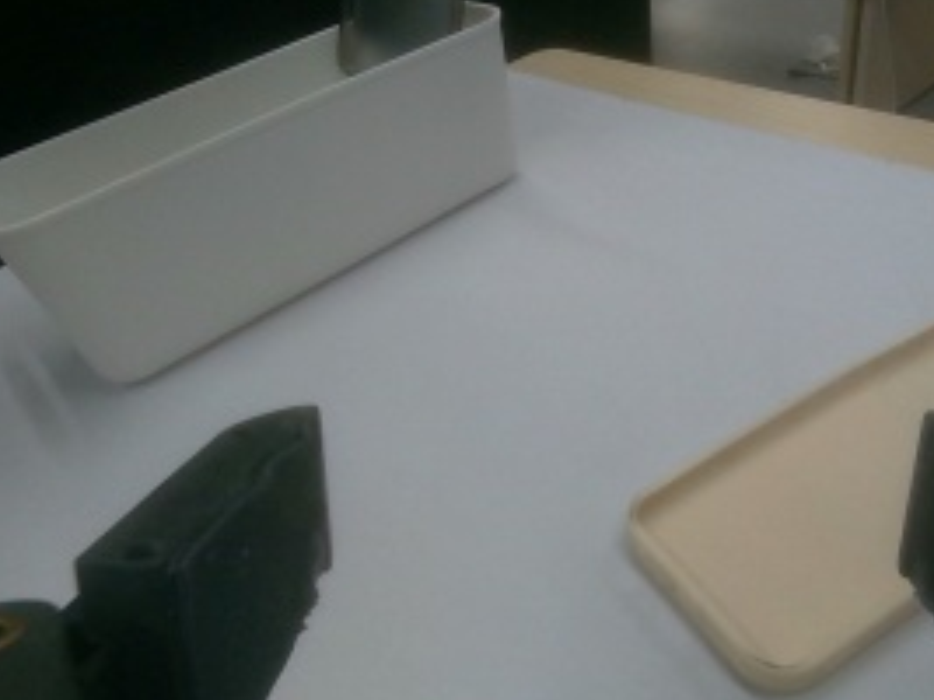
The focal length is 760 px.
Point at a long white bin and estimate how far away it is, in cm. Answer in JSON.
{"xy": [187, 211], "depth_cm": 34.4}
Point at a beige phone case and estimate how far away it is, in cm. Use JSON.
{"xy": [764, 537], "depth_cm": 24.9}
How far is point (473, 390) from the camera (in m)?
0.329
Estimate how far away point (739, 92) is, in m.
0.560
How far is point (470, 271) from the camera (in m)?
0.400
